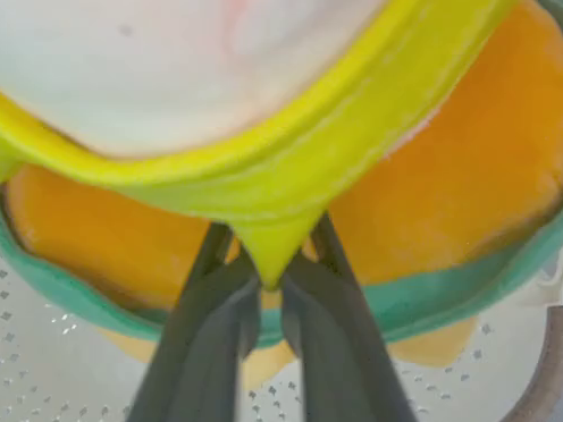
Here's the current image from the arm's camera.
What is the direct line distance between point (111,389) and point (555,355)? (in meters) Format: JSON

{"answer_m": 0.245}

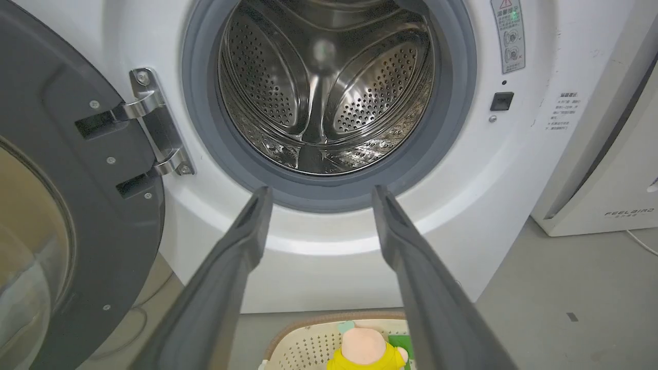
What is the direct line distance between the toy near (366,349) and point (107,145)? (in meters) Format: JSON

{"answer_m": 0.450}

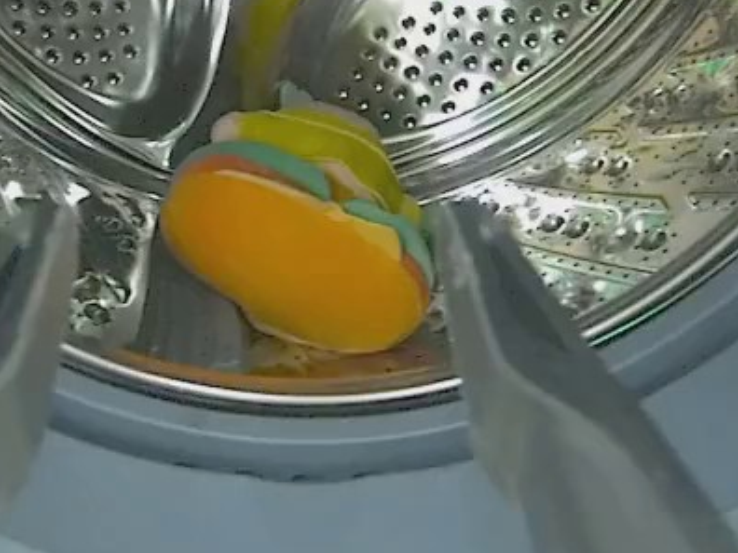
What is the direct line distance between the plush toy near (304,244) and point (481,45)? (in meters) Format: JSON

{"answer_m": 0.218}

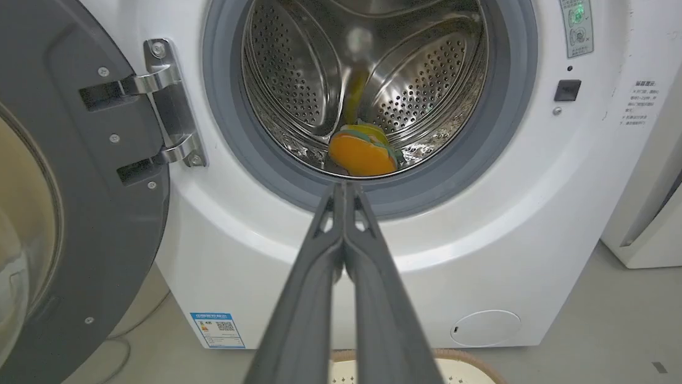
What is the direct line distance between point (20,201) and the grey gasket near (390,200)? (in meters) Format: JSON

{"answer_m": 0.355}

